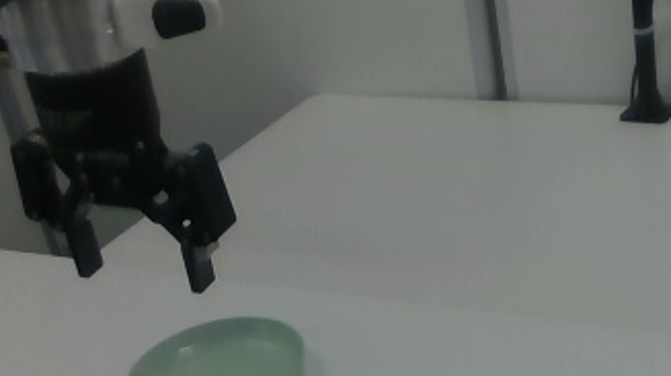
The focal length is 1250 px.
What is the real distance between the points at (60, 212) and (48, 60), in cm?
14.0
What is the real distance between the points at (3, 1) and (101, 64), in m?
0.097
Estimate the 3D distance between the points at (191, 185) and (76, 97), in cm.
8.7
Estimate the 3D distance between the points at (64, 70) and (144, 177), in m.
0.085
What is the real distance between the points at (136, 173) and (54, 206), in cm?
9.3
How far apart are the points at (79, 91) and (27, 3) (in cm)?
6.0
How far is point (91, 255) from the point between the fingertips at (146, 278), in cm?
4.5
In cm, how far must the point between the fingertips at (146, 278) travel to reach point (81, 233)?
5.4
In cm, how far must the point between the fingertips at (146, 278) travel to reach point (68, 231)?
6.1
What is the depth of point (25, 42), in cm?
73.6
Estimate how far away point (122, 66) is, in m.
0.779
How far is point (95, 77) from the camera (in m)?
0.777
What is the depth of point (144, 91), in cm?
78.8
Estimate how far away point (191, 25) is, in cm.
77.2
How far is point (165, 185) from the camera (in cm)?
84.0
